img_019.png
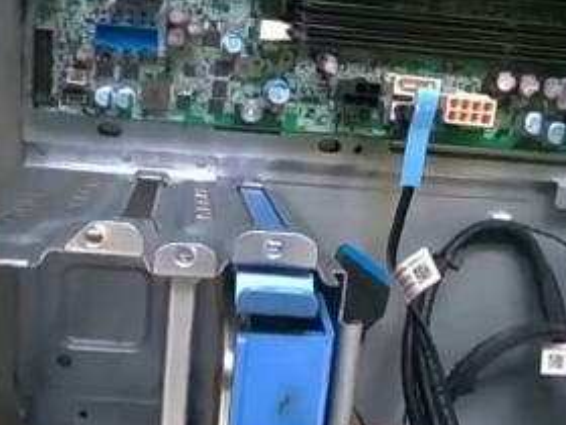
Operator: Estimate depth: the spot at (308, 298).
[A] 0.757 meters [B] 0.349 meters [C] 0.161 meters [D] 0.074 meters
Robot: C
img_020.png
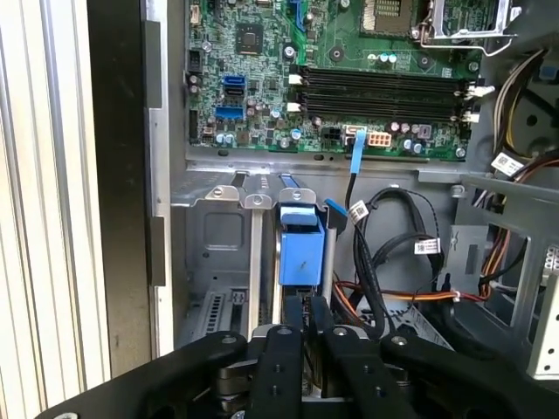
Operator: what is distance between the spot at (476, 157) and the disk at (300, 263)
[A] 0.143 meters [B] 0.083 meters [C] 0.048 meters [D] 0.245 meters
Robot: D
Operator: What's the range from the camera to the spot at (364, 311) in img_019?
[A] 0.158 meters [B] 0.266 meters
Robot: B
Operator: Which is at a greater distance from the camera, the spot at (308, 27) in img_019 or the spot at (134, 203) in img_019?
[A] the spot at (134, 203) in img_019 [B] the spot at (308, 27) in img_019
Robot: B
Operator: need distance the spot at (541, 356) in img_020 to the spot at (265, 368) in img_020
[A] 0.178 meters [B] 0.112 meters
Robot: A
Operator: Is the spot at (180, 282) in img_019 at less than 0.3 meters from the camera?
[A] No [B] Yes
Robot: B
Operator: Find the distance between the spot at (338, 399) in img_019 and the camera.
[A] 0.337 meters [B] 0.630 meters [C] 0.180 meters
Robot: C
